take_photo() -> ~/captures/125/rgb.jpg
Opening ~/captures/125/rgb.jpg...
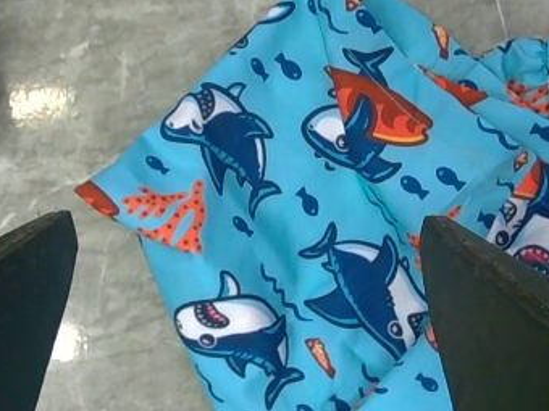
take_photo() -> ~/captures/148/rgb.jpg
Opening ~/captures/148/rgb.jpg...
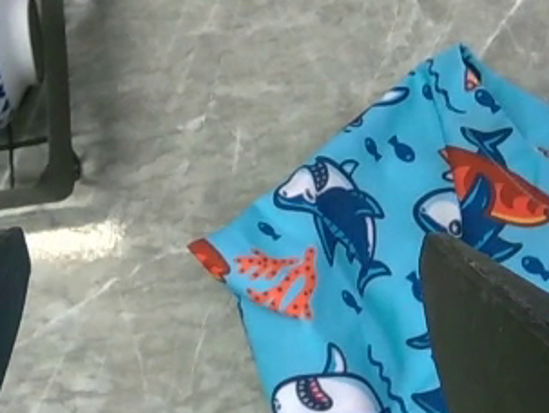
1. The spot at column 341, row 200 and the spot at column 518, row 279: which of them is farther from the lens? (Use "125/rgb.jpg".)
The spot at column 341, row 200
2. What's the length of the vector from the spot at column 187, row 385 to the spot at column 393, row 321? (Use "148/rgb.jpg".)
117 millimetres
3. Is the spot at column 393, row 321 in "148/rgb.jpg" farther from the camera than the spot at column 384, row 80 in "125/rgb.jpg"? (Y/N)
Y
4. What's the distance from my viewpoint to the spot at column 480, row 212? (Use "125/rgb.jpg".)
330 millimetres
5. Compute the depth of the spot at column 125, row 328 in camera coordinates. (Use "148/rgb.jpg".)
397 millimetres
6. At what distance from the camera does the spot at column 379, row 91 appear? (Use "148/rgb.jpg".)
417 millimetres
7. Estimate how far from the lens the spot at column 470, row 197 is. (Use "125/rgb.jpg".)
324 millimetres
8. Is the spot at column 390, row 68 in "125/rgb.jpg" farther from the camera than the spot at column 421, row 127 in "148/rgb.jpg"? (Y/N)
N
